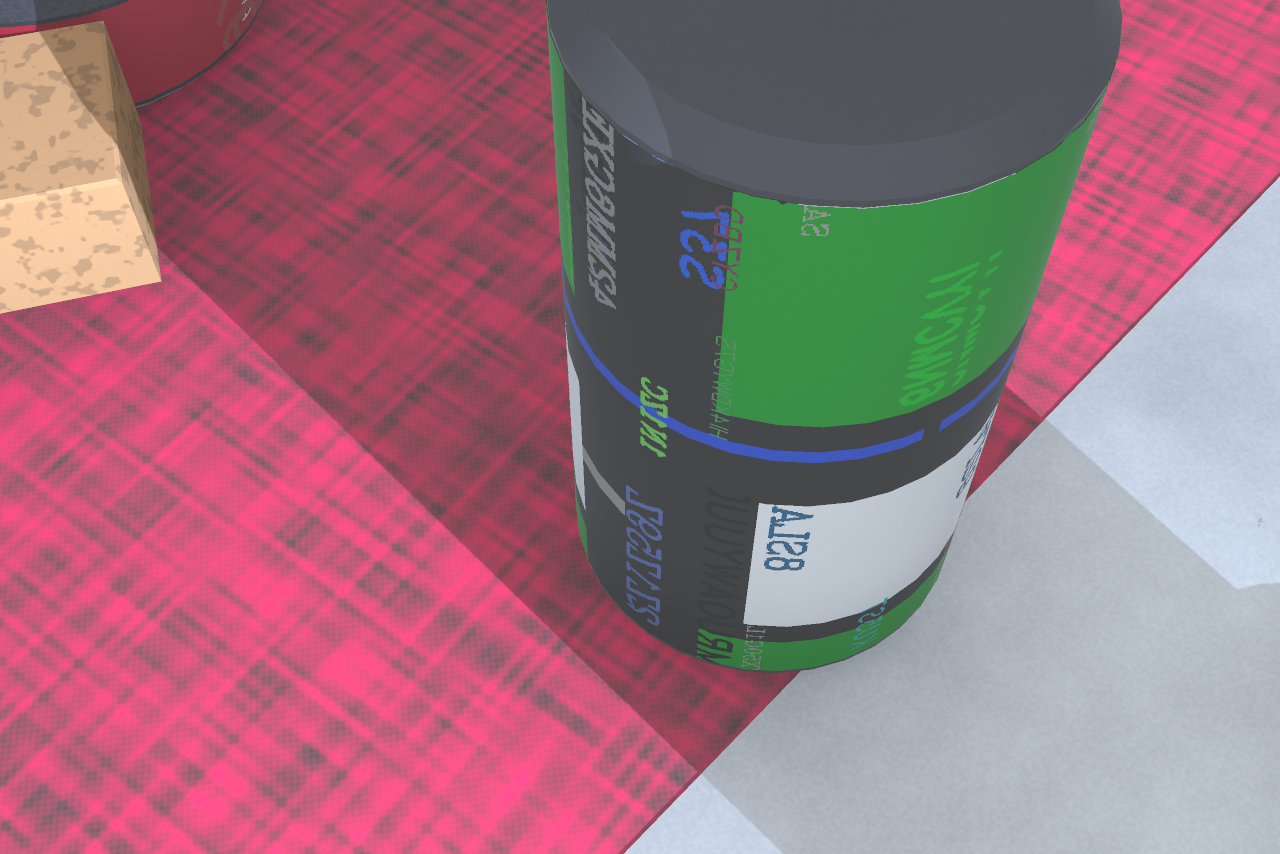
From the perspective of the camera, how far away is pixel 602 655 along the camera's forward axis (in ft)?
0.851

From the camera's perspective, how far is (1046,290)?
304 millimetres

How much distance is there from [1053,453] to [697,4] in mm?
142

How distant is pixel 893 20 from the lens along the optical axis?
168mm

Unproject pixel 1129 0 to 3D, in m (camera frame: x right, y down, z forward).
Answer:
(0.113, -0.098, 0.353)

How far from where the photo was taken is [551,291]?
0.304 m

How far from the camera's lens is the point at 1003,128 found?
0.525ft

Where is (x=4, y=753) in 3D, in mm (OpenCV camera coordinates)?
(-103, 53, 249)

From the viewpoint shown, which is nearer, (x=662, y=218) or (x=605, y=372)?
(x=662, y=218)

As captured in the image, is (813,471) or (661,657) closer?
(813,471)

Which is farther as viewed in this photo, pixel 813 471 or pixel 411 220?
pixel 411 220

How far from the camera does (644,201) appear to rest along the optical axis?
0.170 m

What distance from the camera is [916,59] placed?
0.539 ft

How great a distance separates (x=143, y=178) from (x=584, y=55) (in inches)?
6.79

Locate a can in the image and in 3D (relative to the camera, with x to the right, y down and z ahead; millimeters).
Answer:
[801,292], at (18, -15, 171)

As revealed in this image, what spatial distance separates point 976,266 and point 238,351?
168 mm

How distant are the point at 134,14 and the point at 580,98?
176 mm

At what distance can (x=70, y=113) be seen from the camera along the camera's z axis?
0.289m
